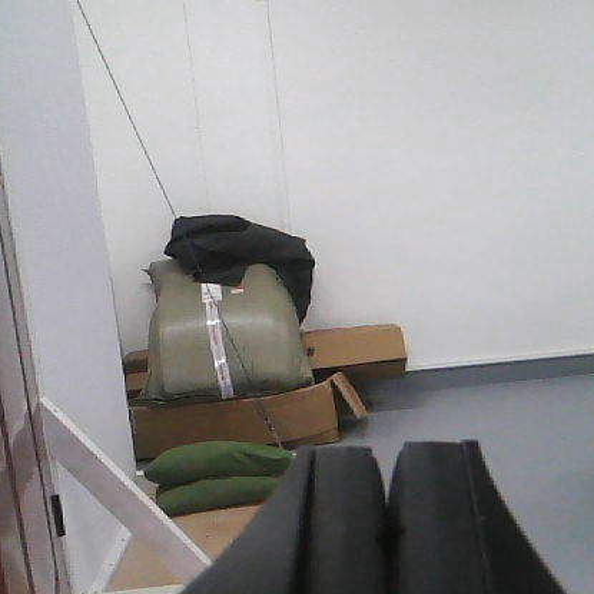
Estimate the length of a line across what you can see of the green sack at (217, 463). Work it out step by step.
Real size ~ 11.4 cm
Opposite edges: (216, 442), (219, 477)
Size in the image = sqrt((219 - 216)**2 + (477 - 442)**2) = 35 px
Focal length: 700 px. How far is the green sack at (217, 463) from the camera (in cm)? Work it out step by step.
Distance = focal length * real size / size in the image = 700 * 11.4 / 35 = 228.0 cm
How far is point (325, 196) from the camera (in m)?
3.180
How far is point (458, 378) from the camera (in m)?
3.407
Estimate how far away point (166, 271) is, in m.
2.953
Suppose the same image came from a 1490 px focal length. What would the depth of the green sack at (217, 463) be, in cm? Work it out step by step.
Distance = focal length * real size / size in the image = 1490 * 11.4 / 35 = 485.3 cm
